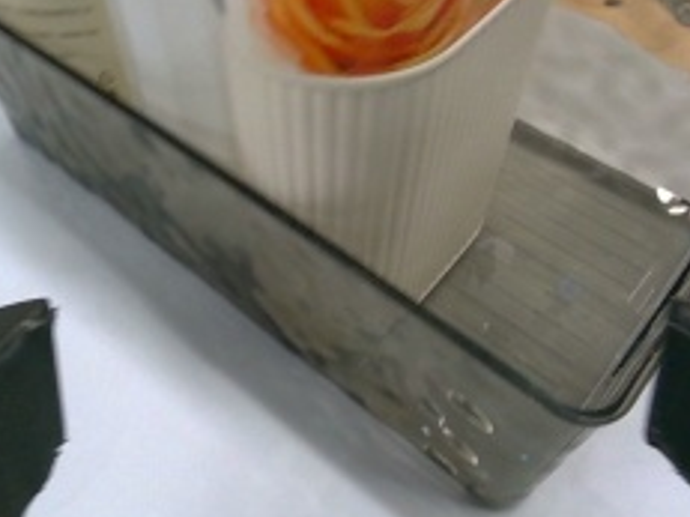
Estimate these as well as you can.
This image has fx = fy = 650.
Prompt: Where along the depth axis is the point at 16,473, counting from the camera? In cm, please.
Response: About 7.3 cm from the camera.

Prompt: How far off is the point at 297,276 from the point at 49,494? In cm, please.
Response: That's roughly 10.5 cm.

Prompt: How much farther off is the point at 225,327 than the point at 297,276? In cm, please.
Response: The point at 225,327 sits 5.2 cm further back.

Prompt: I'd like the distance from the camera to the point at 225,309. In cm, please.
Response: That's 23.1 cm.

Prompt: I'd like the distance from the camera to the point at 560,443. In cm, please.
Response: Somewhere near 14.3 cm.

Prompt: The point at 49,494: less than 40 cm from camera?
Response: yep

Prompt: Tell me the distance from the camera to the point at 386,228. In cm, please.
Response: Somewhere near 17.1 cm.

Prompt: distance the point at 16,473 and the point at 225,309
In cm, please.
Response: Estimated: 15.9 cm.

